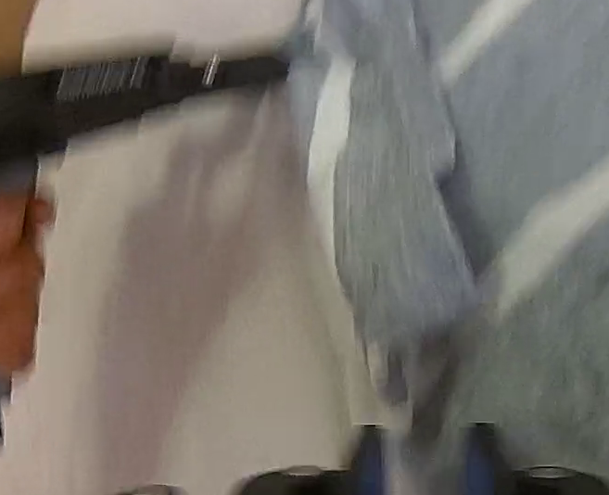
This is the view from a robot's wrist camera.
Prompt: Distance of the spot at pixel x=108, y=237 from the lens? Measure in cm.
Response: 42.4cm

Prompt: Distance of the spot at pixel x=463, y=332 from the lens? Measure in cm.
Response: 17.8cm

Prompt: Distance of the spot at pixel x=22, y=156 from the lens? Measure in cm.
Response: 23.2cm

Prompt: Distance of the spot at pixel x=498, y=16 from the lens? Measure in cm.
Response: 20.8cm

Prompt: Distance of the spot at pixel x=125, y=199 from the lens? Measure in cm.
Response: 41.6cm

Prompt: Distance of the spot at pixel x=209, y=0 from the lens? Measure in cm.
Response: 39.4cm

